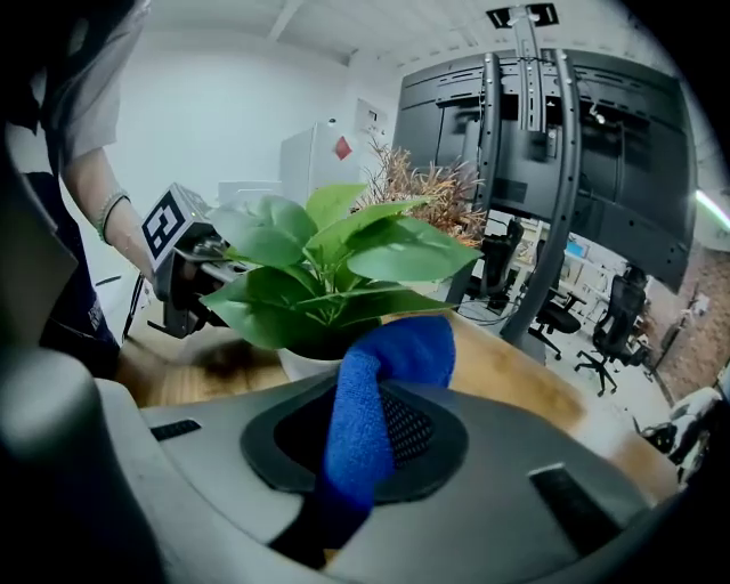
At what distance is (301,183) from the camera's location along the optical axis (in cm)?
112.0

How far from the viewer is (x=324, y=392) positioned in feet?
0.255

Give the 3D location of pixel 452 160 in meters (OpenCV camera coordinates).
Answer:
(0.312, -0.461, 0.478)

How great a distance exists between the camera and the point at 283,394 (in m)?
0.070

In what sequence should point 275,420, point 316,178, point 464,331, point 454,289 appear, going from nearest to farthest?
point 275,420 < point 464,331 < point 454,289 < point 316,178

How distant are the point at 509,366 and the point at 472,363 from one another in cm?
6.7

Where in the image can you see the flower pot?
(298, 363)

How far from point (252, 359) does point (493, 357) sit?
1.130ft

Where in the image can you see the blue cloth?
(383, 375)

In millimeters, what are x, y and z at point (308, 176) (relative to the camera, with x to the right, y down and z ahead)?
(-386, -820, 1061)

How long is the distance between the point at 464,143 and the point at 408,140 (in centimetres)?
29.1

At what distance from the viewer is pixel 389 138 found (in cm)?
169.3

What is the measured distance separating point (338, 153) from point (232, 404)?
154.6 cm

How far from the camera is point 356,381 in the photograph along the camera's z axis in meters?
0.085

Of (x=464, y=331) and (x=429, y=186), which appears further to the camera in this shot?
(x=464, y=331)

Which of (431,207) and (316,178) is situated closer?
(431,207)

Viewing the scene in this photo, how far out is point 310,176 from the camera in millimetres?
1063

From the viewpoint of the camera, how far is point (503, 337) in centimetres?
37.2

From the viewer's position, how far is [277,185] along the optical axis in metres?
0.711
